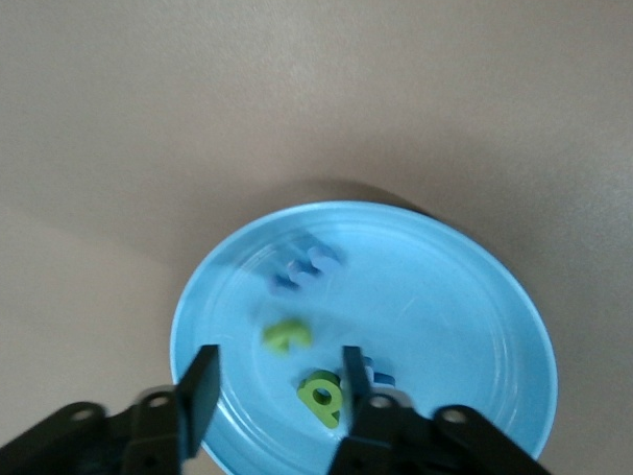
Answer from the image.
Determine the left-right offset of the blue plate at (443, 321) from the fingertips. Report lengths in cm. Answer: Right: 8.4 cm.
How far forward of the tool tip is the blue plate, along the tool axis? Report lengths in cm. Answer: 5.0 cm.
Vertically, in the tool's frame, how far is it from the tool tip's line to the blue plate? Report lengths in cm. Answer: Up: 0.9 cm.
